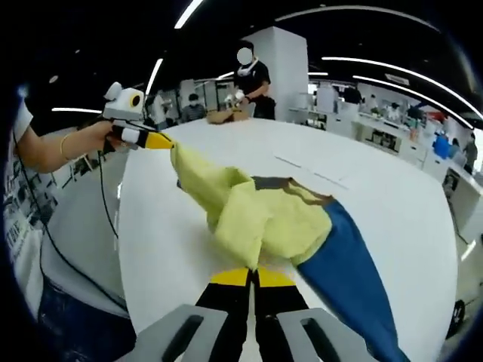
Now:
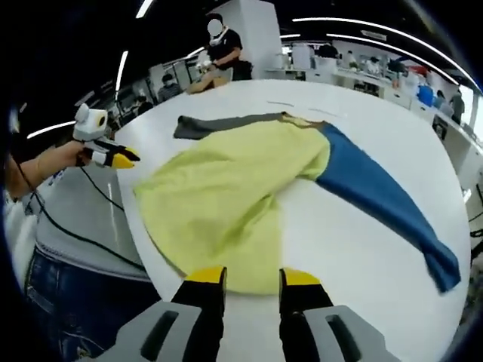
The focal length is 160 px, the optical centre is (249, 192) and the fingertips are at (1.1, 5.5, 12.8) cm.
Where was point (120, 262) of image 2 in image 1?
[105, 298]
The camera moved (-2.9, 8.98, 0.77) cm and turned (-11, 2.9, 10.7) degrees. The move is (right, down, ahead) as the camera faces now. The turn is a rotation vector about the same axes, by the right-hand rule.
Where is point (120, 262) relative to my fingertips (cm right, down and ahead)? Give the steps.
Match in image 1: (105, 298)
Lens distortion: too large to triangulate
Estimated depth ≈ 15.0 cm
Right of the camera ≈ -17.6 cm
Down from the camera ≈ 9.6 cm
Offset = (right, down, depth) − fingertips = (-17.6, 9.6, 15.0) − (1.1, 5.5, 12.8) = (-18.7, 4.1, 2.2) cm
Between the fingers? no
